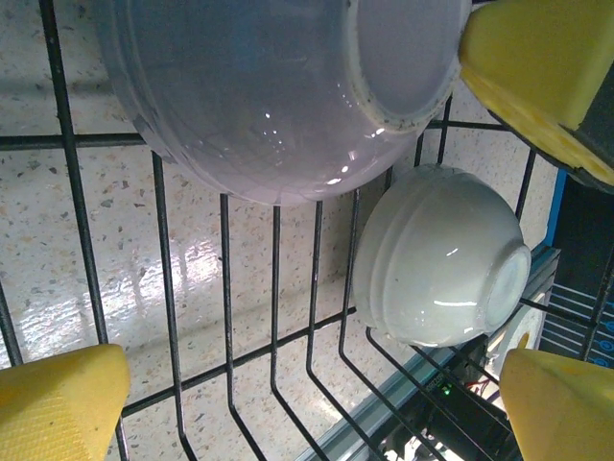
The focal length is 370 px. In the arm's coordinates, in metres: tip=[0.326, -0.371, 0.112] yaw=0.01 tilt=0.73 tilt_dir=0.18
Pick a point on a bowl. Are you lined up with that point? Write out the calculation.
Bowl: at (446, 266)
Spot straight below the gripper: (168, 251)
Error right in the picture ≈ 0.115 m
Error up in the picture ≈ -0.019 m
Picture right, in the arm's axes = (cos(yaw), sin(yaw)) = (cos(0.01), sin(0.01)) = (1.000, 0.010)
Picture up, in the arm's axes = (-sin(yaw), cos(yaw)) = (-0.010, 1.000)
Move = error right × picture right + error up × picture up = 0.115 × (1.000, 0.010) + (-0.019) × (-0.010, 1.000) = (0.115, -0.018) m
Target = tip + move = (0.326, -0.371) + (0.115, -0.018) = (0.441, -0.389) m
Distance to move = √(0.115² + (-0.018)²) = 0.116 m
Lined up (within 0.02 m)? 0.116 ≥ 0.02, so no
